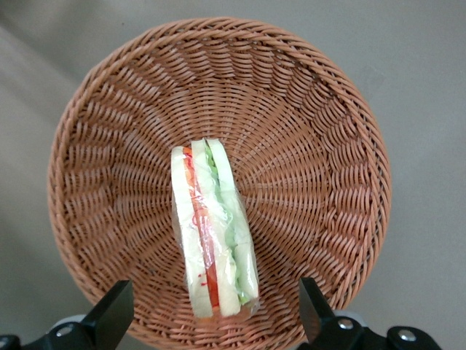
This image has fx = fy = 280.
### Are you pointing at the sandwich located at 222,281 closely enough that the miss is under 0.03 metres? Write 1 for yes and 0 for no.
1

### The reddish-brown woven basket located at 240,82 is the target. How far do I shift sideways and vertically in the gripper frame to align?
The gripper should go 18 millimetres to the right and 126 millimetres up.

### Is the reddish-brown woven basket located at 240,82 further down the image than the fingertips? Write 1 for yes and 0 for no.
0.

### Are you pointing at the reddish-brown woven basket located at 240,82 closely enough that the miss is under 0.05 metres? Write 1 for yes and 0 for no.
0

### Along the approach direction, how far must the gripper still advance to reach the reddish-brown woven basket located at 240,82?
131 millimetres in the pointing direction.

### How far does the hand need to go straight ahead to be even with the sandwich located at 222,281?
That'd be 16 millimetres.

